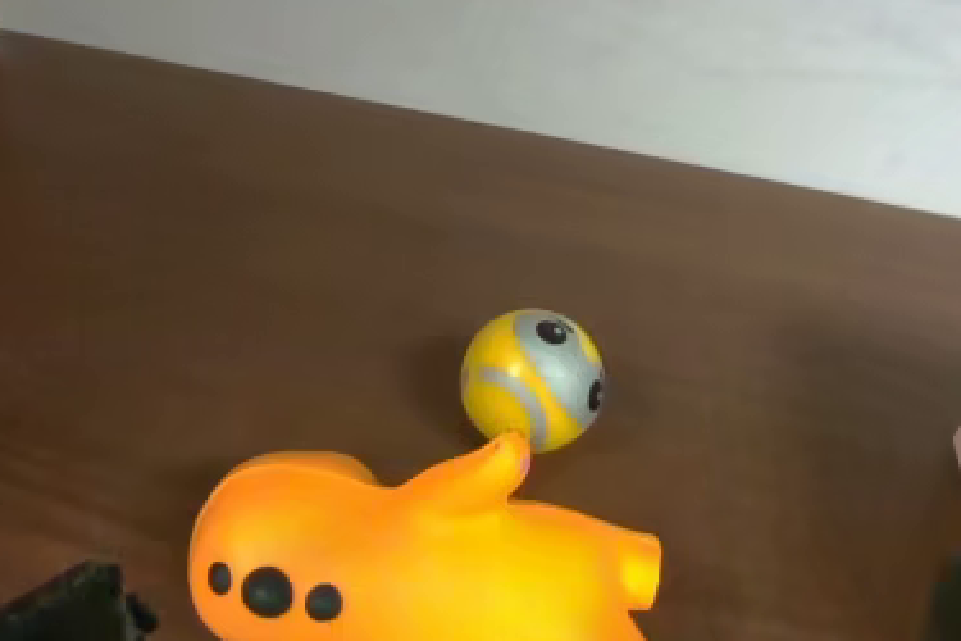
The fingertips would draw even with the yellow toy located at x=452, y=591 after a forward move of 3.7 inches.
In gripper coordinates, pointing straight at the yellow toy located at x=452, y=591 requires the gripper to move down.
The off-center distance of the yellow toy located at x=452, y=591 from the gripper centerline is 0.9 inches to the left.
